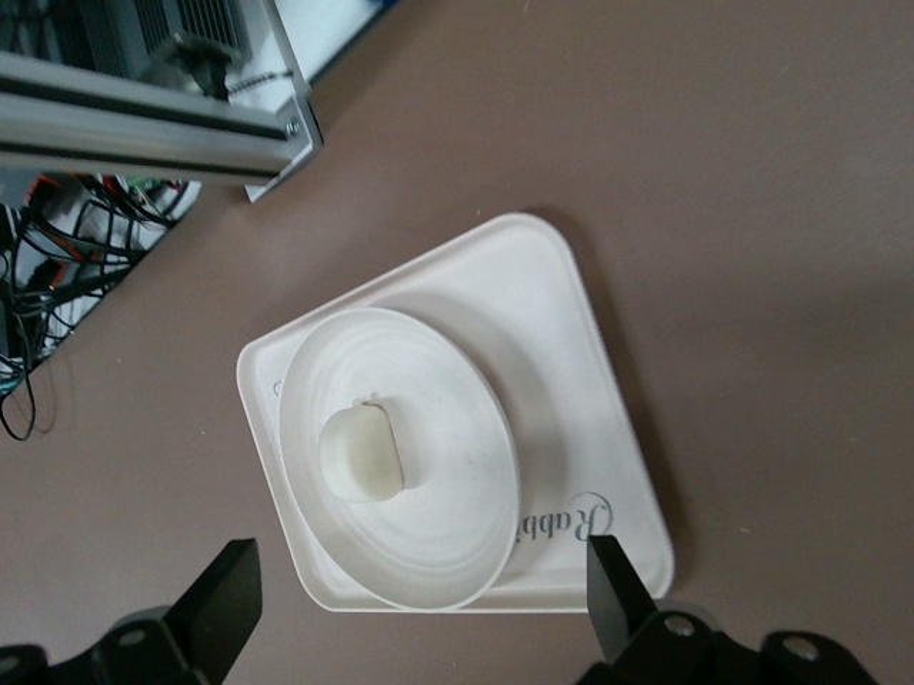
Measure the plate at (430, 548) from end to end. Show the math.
Actual span ≈ 20.1 cm
Endpoints: (329, 318), (470, 600)
Apparent span = sqrt((470 - 329)^2 + (600 - 318)^2) = 315 px
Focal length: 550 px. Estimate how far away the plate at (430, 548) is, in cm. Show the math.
Depth = focal length * actual span / apparent span = 550 * 20.1 / 315 = 35.1 cm
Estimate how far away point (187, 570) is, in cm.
57.4
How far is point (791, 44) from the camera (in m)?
0.22
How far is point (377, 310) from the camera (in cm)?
34.3
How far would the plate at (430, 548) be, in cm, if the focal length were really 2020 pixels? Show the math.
Depth = focal length * actual span / apparent span = 2020 * 20.1 / 315 = 128.9 cm
